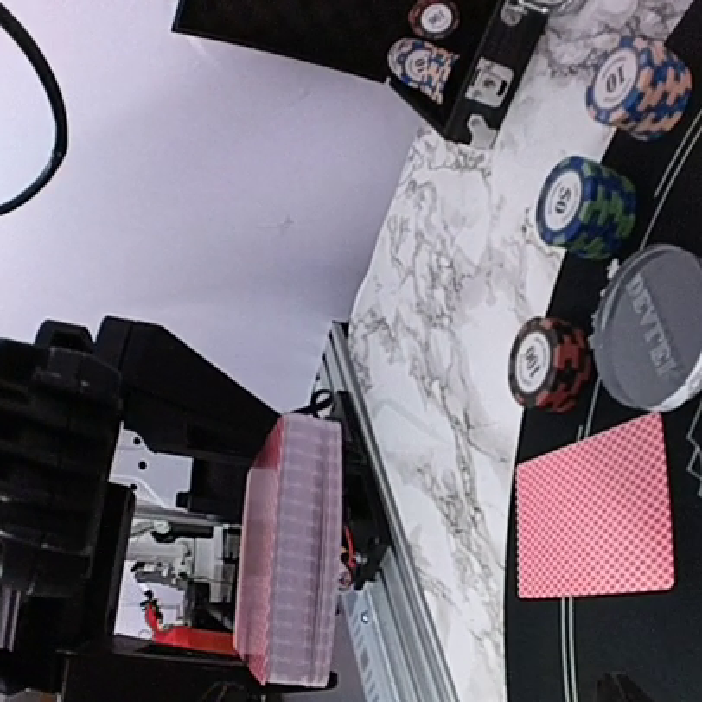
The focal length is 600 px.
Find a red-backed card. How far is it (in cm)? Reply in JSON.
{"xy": [592, 497], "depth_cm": 22.8}
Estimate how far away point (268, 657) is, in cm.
11.9
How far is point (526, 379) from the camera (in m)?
0.255
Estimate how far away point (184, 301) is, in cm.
62.3
